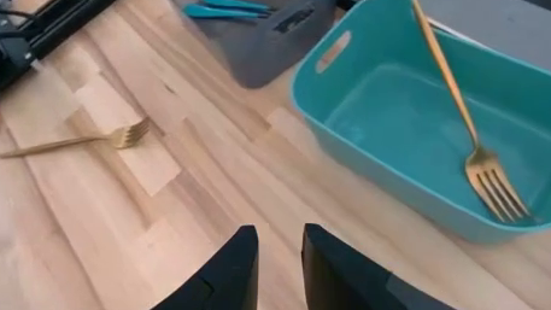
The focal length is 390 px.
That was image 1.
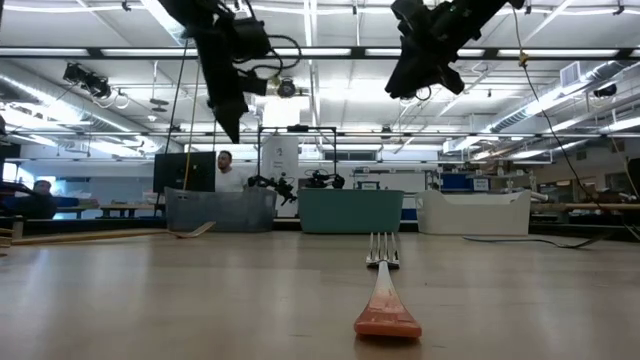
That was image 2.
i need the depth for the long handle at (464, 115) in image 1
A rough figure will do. 33 centimeters
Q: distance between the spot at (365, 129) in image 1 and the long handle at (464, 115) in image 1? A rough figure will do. 8 centimeters
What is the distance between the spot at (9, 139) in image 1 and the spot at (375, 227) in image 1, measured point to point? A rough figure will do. 45 centimeters
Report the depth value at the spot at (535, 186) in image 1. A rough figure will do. 31 centimeters
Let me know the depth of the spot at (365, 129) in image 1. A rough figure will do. 37 centimeters
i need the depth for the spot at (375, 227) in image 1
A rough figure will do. 32 centimeters
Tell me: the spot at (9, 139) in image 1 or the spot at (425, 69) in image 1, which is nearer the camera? the spot at (425, 69) in image 1
